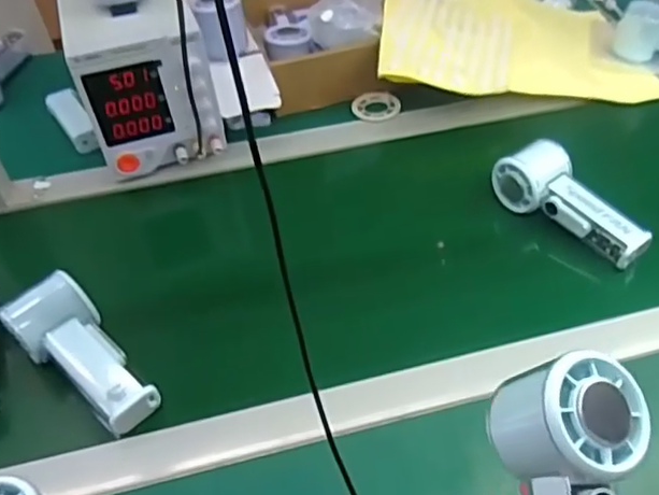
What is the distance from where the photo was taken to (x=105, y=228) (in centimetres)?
75.8

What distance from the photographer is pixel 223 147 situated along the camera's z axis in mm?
725

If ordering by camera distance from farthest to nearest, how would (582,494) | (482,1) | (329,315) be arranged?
(329,315), (482,1), (582,494)

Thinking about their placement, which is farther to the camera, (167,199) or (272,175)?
(272,175)

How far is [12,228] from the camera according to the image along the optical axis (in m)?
0.733

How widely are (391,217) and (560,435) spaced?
682mm

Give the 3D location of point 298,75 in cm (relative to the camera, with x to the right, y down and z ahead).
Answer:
(-3.7, -20.4, 77.4)

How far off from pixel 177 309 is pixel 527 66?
52.4cm

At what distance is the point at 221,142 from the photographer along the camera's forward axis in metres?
0.724

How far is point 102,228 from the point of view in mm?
756

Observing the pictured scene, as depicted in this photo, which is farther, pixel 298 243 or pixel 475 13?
pixel 298 243

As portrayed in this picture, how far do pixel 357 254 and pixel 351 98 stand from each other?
0.244m

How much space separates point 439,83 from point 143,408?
449 millimetres

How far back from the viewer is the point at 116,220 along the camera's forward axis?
2.483 ft

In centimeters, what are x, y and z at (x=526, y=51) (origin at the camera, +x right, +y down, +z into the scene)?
(24.1, -24.1, 77.9)

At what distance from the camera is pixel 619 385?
297 mm

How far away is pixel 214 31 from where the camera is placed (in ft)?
2.402

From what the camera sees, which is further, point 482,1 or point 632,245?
point 482,1

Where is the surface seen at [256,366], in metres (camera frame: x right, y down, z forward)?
(-0.098, 0.160, 0.881)

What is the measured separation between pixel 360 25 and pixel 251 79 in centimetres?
14.0

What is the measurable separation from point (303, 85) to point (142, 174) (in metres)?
0.217

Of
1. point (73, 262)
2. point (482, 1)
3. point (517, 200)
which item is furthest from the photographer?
point (482, 1)

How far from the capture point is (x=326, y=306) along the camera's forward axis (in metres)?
0.950
